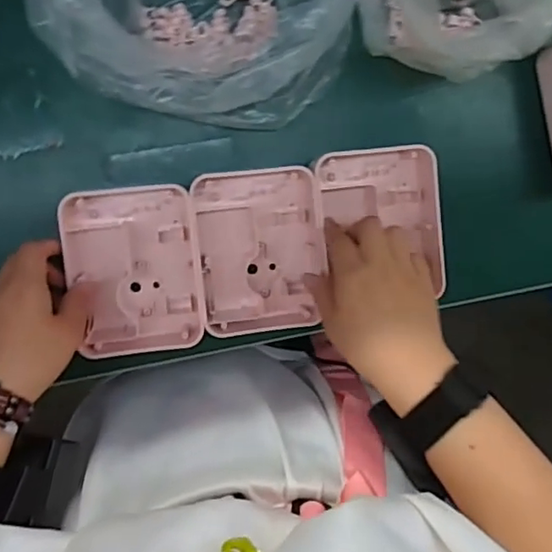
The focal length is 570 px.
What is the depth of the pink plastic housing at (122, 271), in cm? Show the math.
Edge pixels: (122, 188), (143, 353)
Actual size ≈ 13.3 cm
Size in the image = √((143 − 122)² + (353 − 188)²) = 166 px
Distance = focal length × actual size ÷ size in the image = 570 × 13.3 ÷ 166 = 45.7 cm
